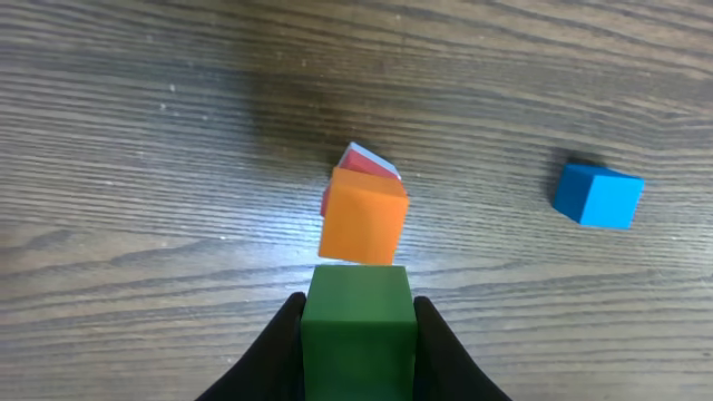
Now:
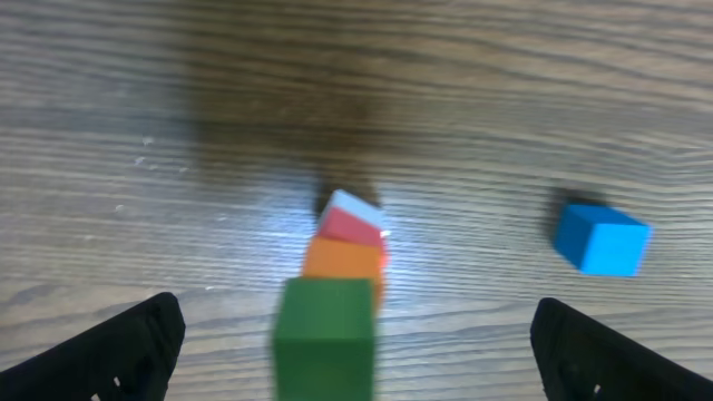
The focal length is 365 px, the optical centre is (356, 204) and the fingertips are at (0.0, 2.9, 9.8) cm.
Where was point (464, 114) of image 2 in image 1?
[473, 72]
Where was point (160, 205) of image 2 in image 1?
[182, 153]
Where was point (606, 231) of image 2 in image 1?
[604, 183]
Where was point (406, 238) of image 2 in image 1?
[414, 193]
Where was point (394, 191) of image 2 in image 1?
[405, 145]
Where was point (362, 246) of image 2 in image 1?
[386, 181]
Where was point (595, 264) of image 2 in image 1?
[593, 215]
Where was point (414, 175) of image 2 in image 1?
[425, 130]
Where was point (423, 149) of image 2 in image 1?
[434, 105]
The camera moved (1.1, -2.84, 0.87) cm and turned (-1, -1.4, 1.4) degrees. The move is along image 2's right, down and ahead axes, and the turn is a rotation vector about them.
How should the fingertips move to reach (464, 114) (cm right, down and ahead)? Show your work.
Match in image 1: (473, 72)
Lens distortion: small
Without the rotation = (473, 72) rotated by (1, 1.4, -1.4) degrees = (480, 61)
Parallax in y = 61 - 114 = -53 px
Pixels from centre = 61 - 204 = -143 px
Depth = (focal length * move down - pixels from centre * move ahead) / parallax = (365 * (-2.84) - (-143) * 0.87) / (-53) = (-1036.6 - (-124.41)) / (-53) = -912.19 / (-53) = 17.2 cm
Right of the camera = (x - centre x) * depth / focal length = (464 - 356) * 17.2 / 365 = 5.1 cm
Down from the camera = (y - centre y) * depth / focal length = (114 - 204) * 17.2 / 365 = -4.2 cm
From the fingertips = (right, down, depth) - fingertips = (5.1, -4.2, 17.2) - (0.0, 2.9, 9.8) = (5.1, -7.1, 7.4) cm
If I closed now, would that point be between the fingertips? no
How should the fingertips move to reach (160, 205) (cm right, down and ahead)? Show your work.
Match in image 1: (182, 153)
Lens distortion: small
Without the rotation = (182, 153) rotated by (1, 1.4, -1.4) degrees = (191, 151)
Parallax in y = 151 - 205 = -54 px
Pixels from centre = 151 - 204 = -53 px
Depth = (focal length * move down - pixels from centre * move ahead) / parallax = (365 * (-2.84) - (-53) * 0.87) / (-54) = (-1036.6 - (-46.11)) / (-54) = -990.49 / (-54) = 18.3 cm
Right of the camera = (x - centre x) * depth / focal length = (160 - 356) * 18.3 / 365 = -9.8 cm
Down from the camera = (y - centre y) * depth / focal length = (205 - 204) * 18.3 / 365 = 0.1 cm
From the fingertips = (right, down, depth) - fingertips = (-9.8, 0.1, 18.3) - (0.0, 2.9, 9.8) = (-9.8, -2.8, 8.5) cm
If I closed now, would that point be between the fingertips? no
